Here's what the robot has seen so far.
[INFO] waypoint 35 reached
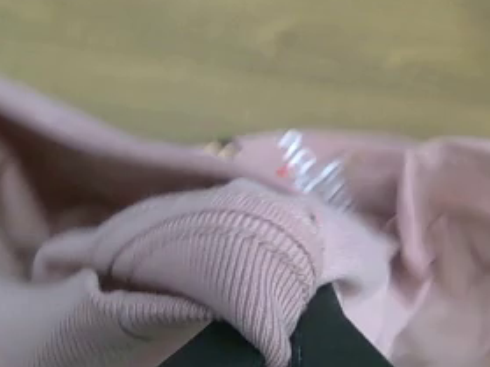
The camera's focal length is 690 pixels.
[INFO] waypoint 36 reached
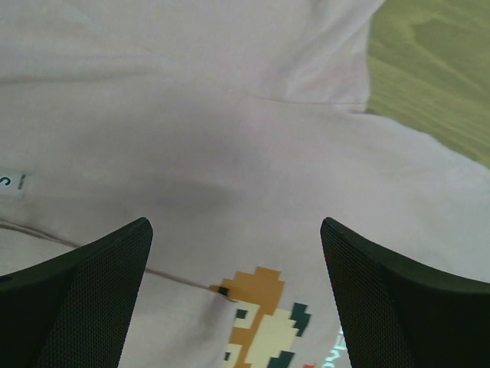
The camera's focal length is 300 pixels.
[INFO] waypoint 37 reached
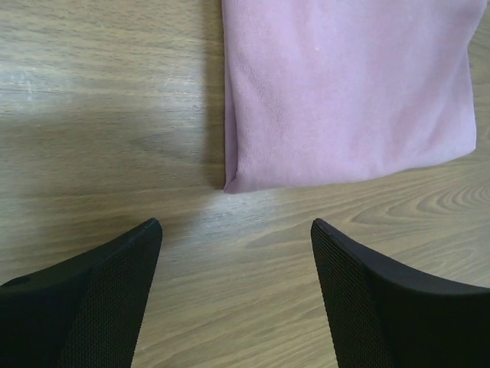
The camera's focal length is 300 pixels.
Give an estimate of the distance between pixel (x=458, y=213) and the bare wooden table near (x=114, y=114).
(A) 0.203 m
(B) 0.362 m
B
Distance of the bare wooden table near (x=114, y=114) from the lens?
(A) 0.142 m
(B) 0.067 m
A
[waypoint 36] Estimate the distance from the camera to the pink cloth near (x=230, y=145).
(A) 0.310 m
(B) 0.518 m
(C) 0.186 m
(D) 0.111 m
C
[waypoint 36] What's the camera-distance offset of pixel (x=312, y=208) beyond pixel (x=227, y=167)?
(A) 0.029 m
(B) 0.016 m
A
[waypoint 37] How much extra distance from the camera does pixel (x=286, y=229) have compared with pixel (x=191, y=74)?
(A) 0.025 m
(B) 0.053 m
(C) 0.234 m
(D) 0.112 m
B
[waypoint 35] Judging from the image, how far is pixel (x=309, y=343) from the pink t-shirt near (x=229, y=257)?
0.020 m.
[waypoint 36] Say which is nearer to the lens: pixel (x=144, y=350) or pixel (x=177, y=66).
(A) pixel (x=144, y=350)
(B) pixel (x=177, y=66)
B
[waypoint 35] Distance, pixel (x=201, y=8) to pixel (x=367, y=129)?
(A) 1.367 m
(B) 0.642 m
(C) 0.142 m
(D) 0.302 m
C
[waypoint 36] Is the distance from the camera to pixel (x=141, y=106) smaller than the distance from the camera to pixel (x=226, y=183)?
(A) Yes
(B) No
A
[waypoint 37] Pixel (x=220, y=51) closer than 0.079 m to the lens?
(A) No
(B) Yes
A
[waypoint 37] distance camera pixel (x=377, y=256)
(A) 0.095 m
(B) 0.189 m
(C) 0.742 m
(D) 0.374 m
A
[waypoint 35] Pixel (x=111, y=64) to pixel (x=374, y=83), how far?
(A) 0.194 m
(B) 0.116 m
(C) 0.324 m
A
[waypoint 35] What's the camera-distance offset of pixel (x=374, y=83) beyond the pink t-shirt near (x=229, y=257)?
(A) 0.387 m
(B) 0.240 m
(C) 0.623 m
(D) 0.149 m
A
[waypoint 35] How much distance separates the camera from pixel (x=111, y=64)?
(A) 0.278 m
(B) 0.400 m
B
